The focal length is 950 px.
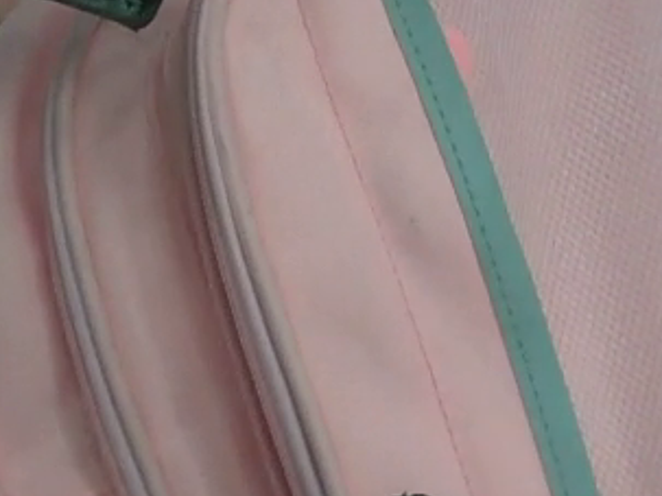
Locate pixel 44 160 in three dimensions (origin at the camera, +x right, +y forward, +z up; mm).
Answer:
(-71, 227, 22)

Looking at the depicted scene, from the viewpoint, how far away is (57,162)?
225 mm

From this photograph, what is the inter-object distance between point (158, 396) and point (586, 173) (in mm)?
118

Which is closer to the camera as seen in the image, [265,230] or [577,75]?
[265,230]

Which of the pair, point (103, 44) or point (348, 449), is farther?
point (103, 44)

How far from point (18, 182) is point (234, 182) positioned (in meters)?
0.062

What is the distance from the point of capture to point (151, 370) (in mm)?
217

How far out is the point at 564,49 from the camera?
255 millimetres

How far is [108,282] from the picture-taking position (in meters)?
0.221

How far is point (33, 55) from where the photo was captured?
0.240 meters

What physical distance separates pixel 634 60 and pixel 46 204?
0.154m

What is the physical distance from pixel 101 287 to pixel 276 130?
55 millimetres

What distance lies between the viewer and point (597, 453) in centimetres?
22.4

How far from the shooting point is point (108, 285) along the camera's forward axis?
0.221 metres

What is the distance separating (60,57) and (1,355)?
3.03 inches

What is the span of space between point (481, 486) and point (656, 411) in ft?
0.153

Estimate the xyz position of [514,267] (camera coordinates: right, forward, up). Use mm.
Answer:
(41, 230, -5)

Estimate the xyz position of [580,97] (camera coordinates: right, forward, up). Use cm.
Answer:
(6.1, 25.2, 3.8)

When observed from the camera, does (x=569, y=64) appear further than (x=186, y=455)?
Yes

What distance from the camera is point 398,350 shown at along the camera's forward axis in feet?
0.705

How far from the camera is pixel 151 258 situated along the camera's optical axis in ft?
0.731
